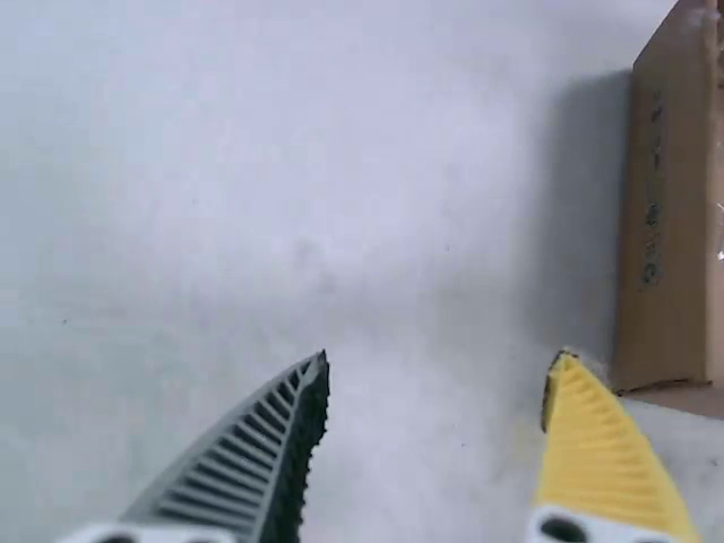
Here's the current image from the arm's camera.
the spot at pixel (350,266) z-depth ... 19.8 cm.
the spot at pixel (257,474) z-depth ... 8.9 cm.
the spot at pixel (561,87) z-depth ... 22.1 cm.
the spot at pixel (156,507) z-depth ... 8.0 cm.
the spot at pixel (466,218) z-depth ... 20.4 cm.
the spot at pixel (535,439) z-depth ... 18.3 cm.
